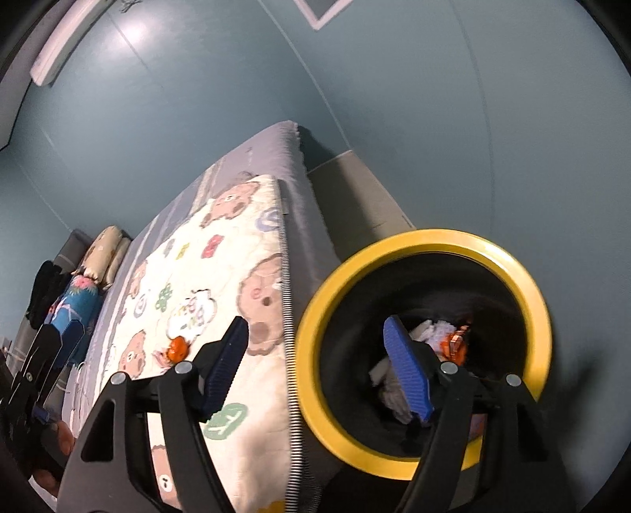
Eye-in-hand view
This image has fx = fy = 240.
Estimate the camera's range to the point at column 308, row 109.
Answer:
1444 mm
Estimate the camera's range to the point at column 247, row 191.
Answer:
692 mm
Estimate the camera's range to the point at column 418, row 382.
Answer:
74 mm
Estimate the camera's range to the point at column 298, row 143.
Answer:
1265 mm
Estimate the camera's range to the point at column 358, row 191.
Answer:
1342 mm
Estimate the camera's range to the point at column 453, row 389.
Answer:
63 mm
